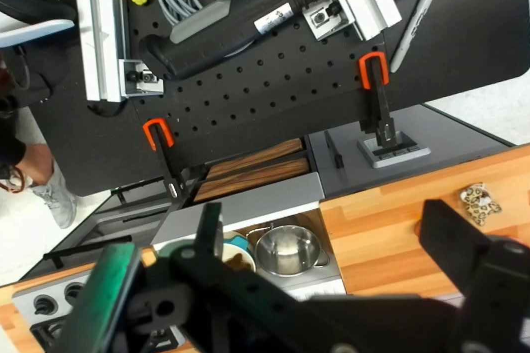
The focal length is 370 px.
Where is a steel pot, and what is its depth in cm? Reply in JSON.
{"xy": [289, 250], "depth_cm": 76.6}
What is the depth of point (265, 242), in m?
0.75
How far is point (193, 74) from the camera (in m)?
0.45
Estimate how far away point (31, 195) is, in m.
1.40
